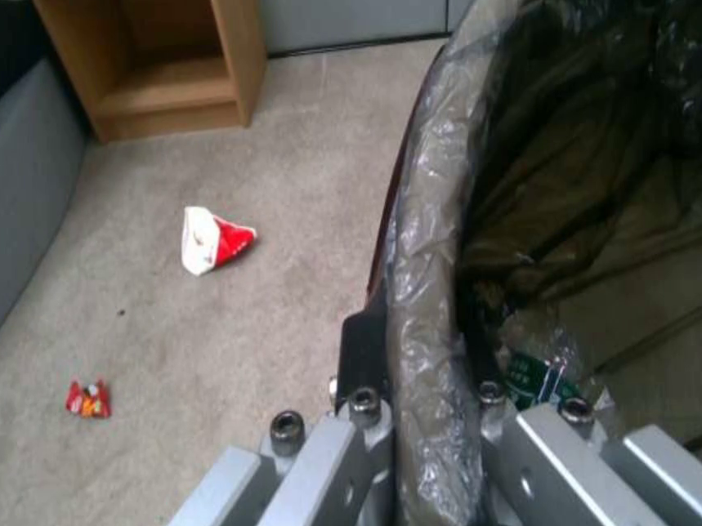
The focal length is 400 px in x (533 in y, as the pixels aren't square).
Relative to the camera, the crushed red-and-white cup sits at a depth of eighty centimetres.
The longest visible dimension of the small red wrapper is seven centimetres.
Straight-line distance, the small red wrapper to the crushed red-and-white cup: thirty centimetres.
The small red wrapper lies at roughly sixty-six centimetres from the camera.
